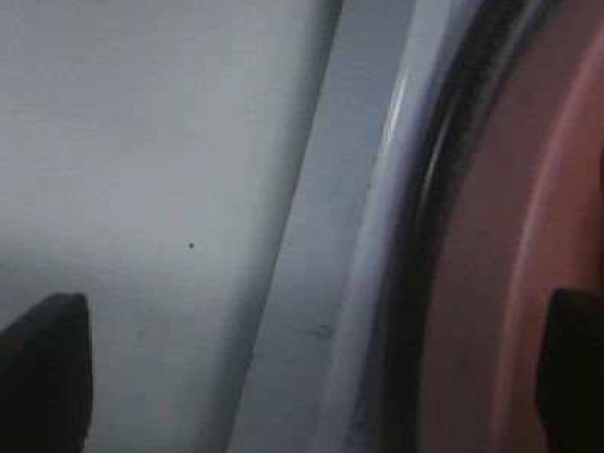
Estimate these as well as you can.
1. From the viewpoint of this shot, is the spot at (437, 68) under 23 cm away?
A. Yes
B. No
A
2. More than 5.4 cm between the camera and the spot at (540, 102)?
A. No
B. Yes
B
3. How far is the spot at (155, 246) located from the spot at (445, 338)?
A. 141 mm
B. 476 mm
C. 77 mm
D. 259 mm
C
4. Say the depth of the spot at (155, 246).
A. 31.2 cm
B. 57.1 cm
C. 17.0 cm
C
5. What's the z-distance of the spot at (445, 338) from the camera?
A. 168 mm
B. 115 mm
B
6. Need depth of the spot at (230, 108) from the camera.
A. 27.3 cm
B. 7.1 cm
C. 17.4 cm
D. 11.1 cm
C
